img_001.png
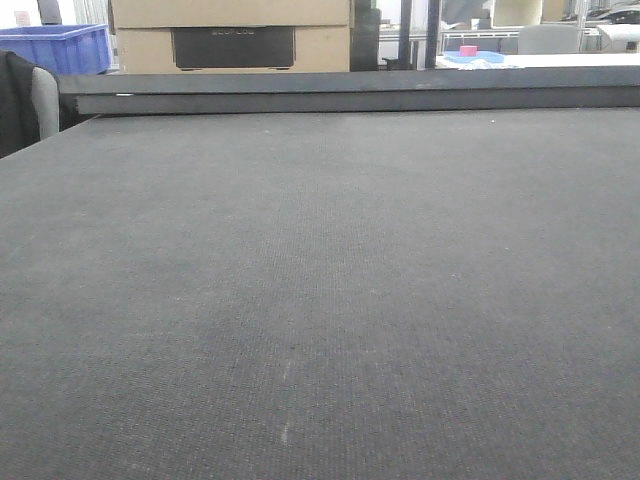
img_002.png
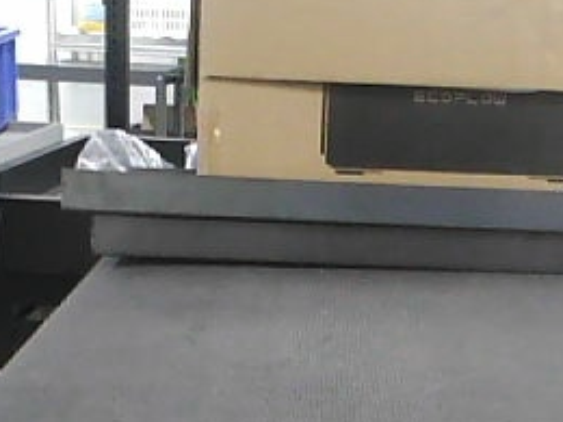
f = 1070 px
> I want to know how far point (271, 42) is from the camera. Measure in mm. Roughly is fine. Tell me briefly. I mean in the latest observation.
Maybe 962 mm.
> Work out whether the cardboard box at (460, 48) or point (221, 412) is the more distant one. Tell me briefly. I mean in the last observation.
Looks like the cardboard box at (460, 48).
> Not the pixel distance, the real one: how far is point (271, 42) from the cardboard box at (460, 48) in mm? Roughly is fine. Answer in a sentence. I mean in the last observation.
The distance is about 167 mm.
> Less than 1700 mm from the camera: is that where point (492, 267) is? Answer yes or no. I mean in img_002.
Yes.
